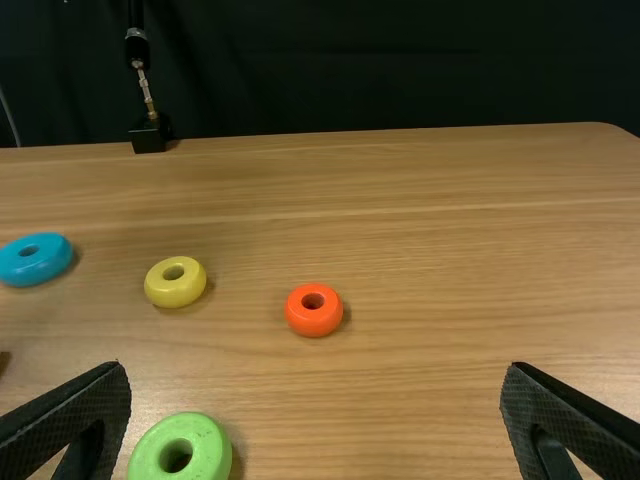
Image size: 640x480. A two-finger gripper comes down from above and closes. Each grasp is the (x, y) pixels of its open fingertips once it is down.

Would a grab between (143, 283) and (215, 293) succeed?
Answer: Yes

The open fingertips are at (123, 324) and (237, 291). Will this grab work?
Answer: No

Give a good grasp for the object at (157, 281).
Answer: [[135, 302], [218, 274]]

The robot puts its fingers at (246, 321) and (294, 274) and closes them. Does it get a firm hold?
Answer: No

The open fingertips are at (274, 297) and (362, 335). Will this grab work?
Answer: Yes

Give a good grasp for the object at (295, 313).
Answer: [[272, 319], [357, 315]]

